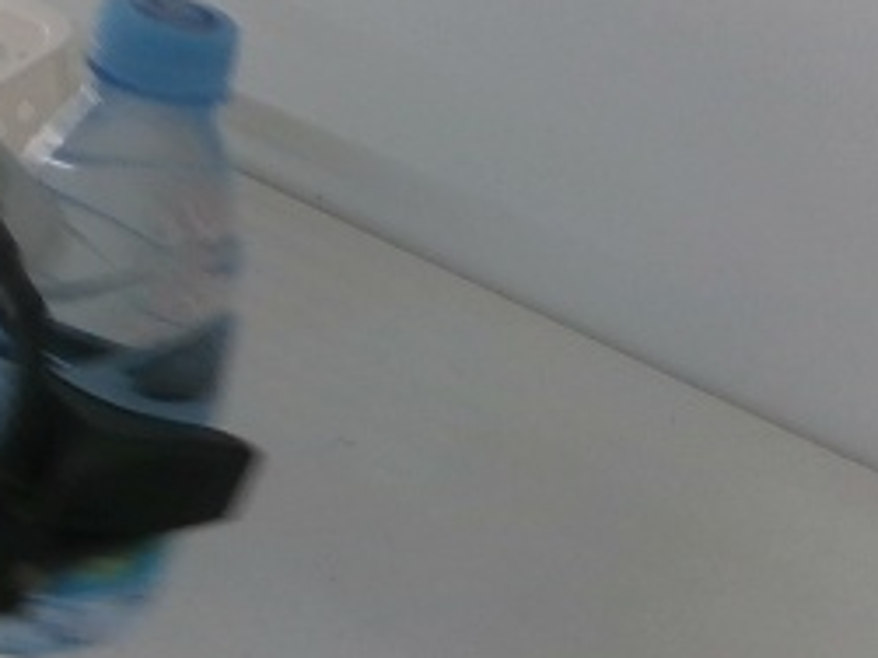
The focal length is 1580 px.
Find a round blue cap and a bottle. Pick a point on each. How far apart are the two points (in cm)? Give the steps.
Round blue cap: pixel (166, 43), depth ≈ 34.3 cm
Bottle: pixel (134, 278), depth ≈ 33.6 cm
Gap across the image ≈ 5.2 cm
Depth gap = 34.3 − 33.6 = 0.7 cm
Straight-line distance = √(gap across the image² + depth gap²) = √(5.2² + 0.7²) = 5.2 cm
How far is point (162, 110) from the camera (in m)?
0.348
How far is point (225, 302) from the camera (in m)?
0.363
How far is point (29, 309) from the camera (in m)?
0.311
